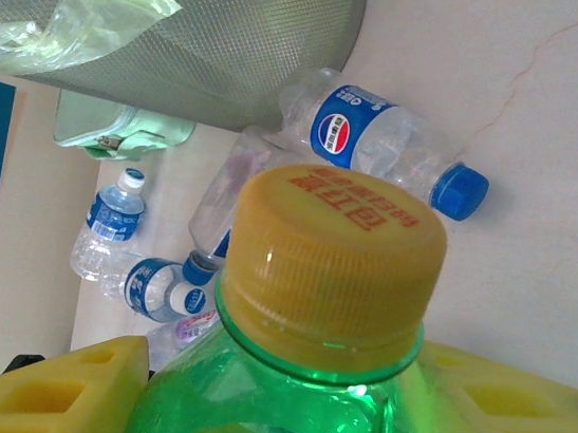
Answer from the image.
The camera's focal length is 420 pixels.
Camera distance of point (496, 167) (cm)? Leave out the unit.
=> 25.9
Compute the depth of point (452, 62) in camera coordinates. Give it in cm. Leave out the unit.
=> 28.6
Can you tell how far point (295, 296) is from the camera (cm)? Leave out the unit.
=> 6.1
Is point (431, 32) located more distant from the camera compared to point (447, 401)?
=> Yes
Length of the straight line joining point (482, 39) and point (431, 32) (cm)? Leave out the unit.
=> 3.9
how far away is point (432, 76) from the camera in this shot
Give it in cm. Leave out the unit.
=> 29.5
